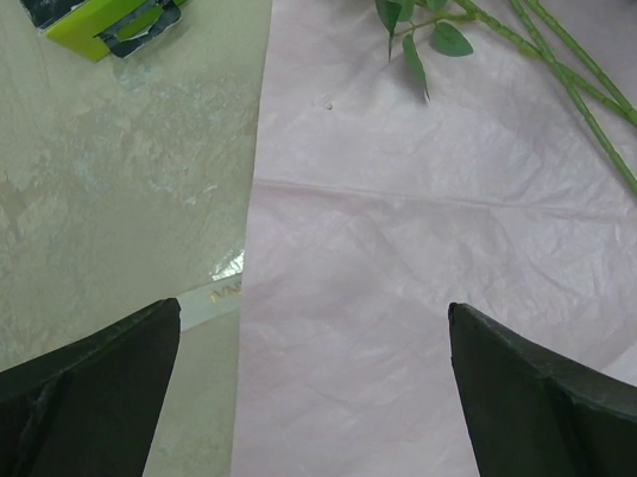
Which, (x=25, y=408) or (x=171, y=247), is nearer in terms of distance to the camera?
(x=25, y=408)

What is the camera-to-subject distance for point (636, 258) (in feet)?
0.982

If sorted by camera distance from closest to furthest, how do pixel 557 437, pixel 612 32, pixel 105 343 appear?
1. pixel 557 437
2. pixel 105 343
3. pixel 612 32

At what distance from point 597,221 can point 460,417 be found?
163mm

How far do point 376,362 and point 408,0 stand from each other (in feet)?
0.771

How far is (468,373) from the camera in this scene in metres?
0.125

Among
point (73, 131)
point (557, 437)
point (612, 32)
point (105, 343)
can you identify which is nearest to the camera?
point (557, 437)

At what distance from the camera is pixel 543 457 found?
0.081 meters

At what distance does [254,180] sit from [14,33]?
8.12 inches

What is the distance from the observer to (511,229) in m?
0.307

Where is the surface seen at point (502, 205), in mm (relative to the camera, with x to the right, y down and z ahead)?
(124, -22, 306)

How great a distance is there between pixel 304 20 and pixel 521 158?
0.568ft

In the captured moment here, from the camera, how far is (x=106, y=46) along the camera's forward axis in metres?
0.319

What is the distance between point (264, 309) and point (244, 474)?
4.87 inches

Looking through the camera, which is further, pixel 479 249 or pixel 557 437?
pixel 479 249

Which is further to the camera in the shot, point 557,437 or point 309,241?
point 309,241

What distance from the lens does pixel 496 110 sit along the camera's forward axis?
30.3 centimetres

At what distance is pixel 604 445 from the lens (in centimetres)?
6.3

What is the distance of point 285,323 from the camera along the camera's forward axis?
1.072 feet

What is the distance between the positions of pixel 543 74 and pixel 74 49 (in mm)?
310

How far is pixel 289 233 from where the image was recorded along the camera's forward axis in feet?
1.055

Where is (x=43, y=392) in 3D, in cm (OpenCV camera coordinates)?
(-4.7, 2.6, 8.1)

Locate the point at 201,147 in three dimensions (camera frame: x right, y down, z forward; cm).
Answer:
(-8.2, -6.4, 32.8)
